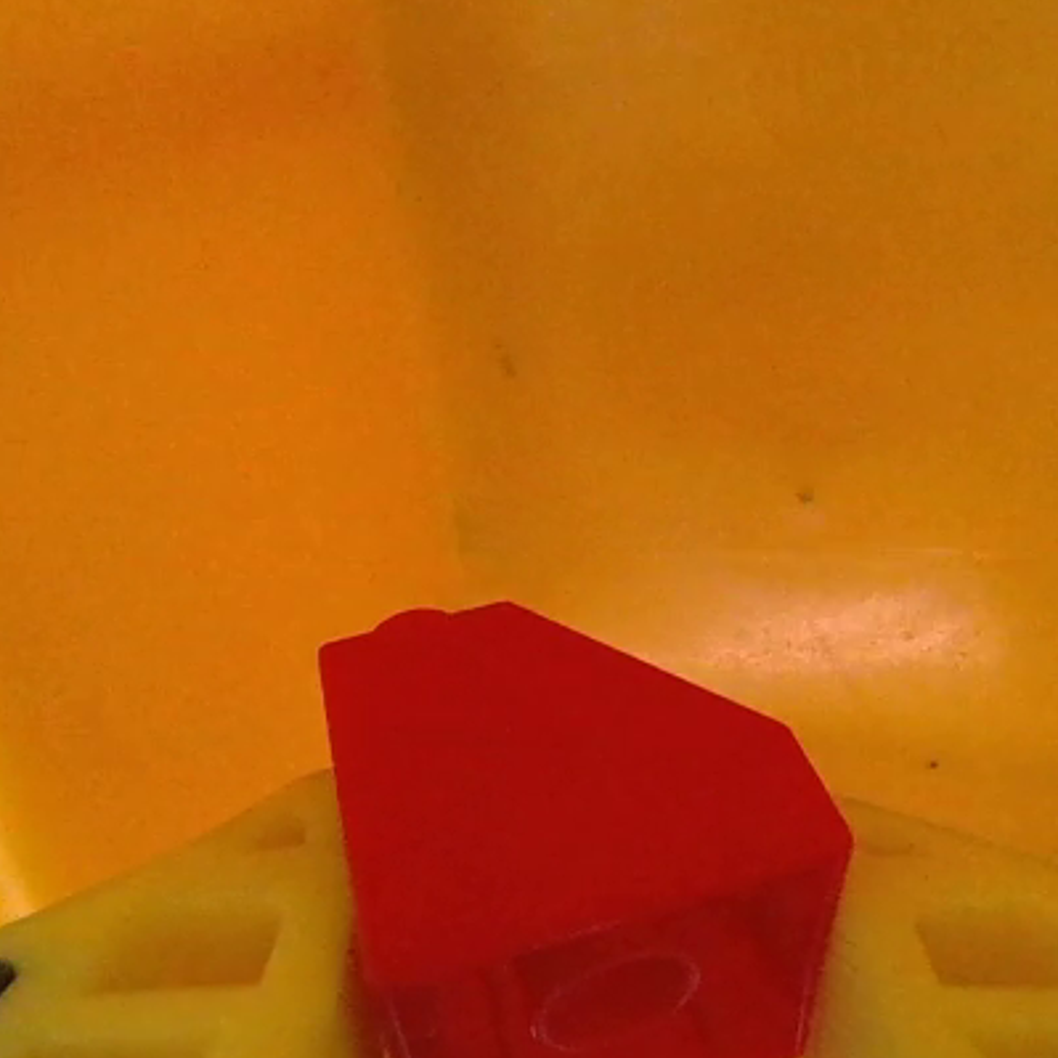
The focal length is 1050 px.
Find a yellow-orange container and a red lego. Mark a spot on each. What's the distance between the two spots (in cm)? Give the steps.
Yellow-orange container: pixel (841, 258), depth ≈ 11.8 cm
Red lego: pixel (600, 855), depth ≈ 6.9 cm
Difference across the image ≈ 5.6 cm
Depth difference = 11.8 − 6.9 = 4.9 cm
Straight-line distance = √(difference across the image² + depth difference²) = √(5.6² + 4.9²) = 7.4 cm
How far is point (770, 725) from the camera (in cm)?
7.9
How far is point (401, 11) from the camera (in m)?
0.117
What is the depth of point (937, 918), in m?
0.069
